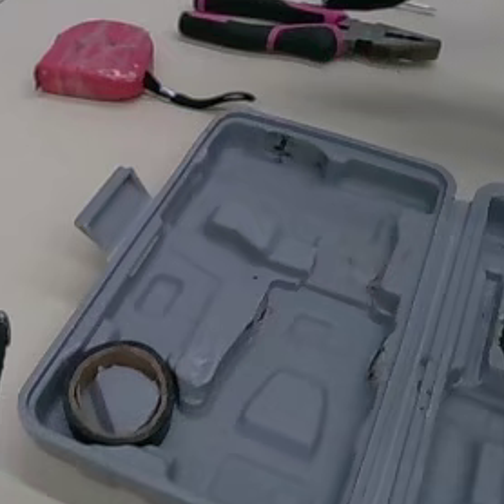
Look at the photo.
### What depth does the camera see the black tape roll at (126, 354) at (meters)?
Around 0.265 meters.

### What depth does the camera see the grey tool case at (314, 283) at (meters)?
Around 0.301 meters.

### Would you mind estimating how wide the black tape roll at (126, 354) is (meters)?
I'd put it at 0.038 meters.

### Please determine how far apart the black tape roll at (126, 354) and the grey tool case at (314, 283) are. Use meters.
Somewhere around 0.087 meters.

